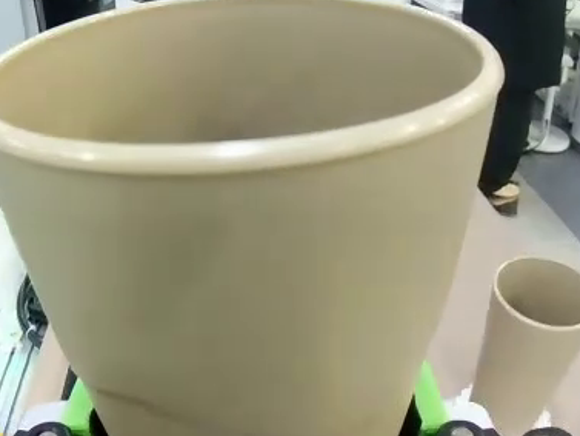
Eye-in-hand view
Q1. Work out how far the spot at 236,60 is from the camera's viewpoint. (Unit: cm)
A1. roughly 12.1 centimetres

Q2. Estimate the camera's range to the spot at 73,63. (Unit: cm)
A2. roughly 10.2 centimetres

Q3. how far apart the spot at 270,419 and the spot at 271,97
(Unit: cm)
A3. roughly 7.2 centimetres

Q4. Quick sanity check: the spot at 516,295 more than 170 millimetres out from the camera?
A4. yes

